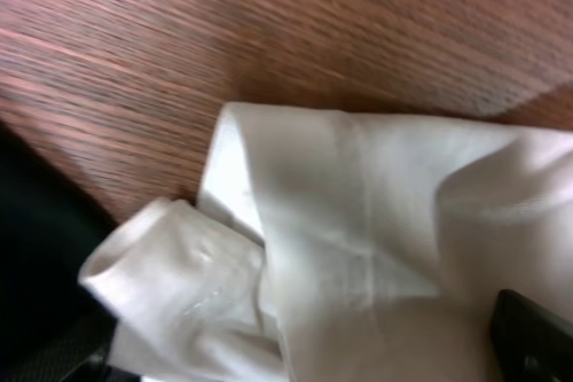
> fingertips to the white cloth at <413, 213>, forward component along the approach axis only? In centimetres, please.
0.7
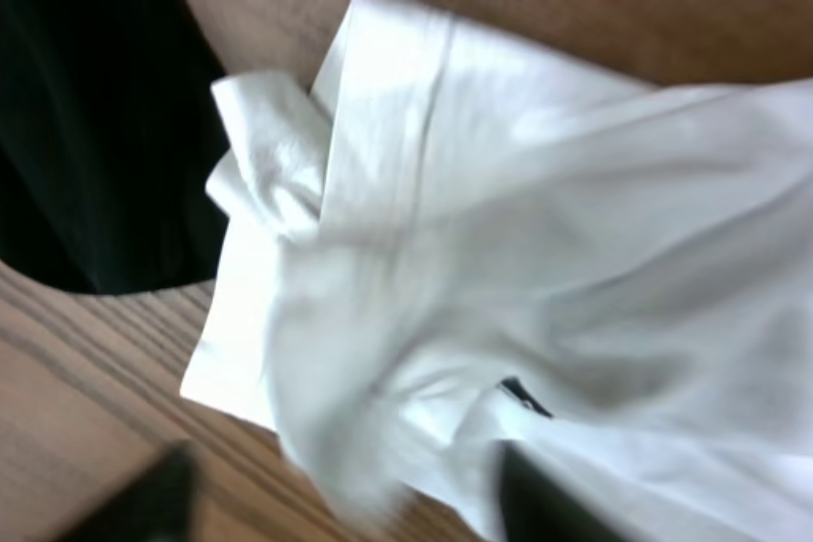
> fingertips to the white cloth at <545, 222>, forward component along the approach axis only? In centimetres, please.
6.0
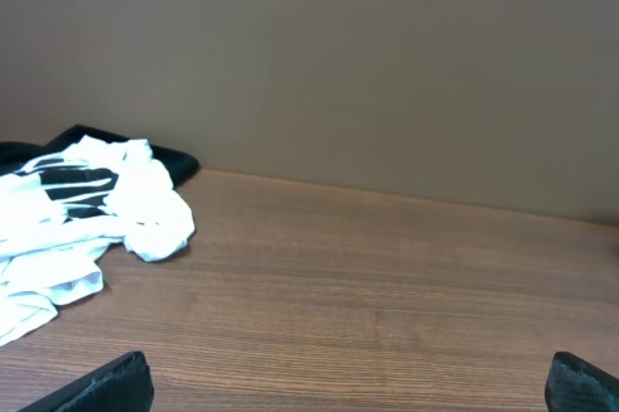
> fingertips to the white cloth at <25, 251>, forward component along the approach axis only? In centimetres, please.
22.3
